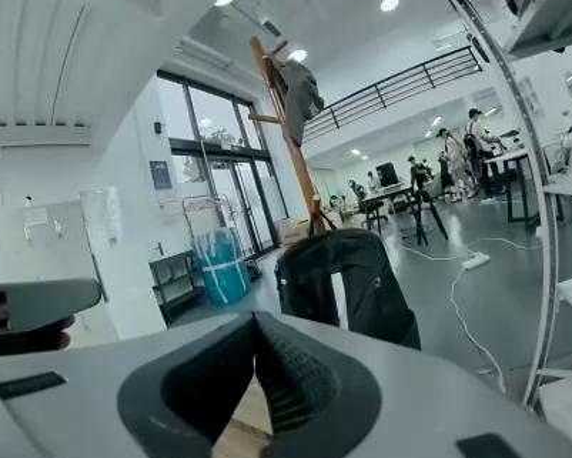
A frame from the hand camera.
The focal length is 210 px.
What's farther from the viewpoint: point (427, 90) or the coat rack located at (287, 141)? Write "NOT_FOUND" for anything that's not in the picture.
Point (427, 90)
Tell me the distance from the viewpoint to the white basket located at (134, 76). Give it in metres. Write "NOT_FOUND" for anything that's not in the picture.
NOT_FOUND
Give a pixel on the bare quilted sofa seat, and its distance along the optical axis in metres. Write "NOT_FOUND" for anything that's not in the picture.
NOT_FOUND
